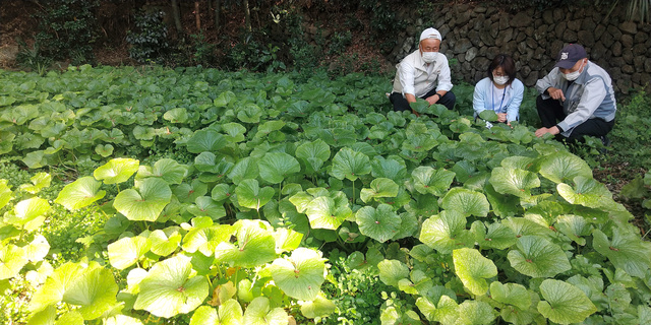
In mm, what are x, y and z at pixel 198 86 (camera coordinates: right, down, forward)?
(-1577, -944, 4559)

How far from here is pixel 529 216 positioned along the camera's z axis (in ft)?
5.77

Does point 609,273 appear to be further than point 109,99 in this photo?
No

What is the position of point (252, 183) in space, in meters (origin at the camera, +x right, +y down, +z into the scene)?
(-0.39, 0.11, 1.98)

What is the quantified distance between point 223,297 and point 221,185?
79 cm

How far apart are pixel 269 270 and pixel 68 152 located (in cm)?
265

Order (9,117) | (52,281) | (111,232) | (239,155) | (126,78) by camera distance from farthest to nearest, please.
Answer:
(126,78) > (9,117) > (239,155) > (111,232) > (52,281)

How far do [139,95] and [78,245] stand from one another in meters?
2.65

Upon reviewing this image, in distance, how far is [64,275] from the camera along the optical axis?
1503 mm

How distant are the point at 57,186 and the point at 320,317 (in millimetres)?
2440

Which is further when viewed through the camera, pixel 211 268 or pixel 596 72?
pixel 596 72

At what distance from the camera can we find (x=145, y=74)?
19.8 ft

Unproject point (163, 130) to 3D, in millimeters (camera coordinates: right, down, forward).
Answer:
(-1492, -295, 3367)

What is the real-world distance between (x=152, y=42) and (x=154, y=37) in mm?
131

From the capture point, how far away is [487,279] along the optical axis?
5.33 feet

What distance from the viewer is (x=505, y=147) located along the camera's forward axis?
2.57 meters

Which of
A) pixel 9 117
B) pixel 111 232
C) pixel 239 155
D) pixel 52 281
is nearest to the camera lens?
pixel 52 281

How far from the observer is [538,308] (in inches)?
51.4

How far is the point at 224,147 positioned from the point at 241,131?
19cm

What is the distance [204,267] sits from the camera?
1.51m

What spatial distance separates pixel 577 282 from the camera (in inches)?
56.2

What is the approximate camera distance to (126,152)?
3.41m

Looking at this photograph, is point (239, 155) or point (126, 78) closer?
point (239, 155)
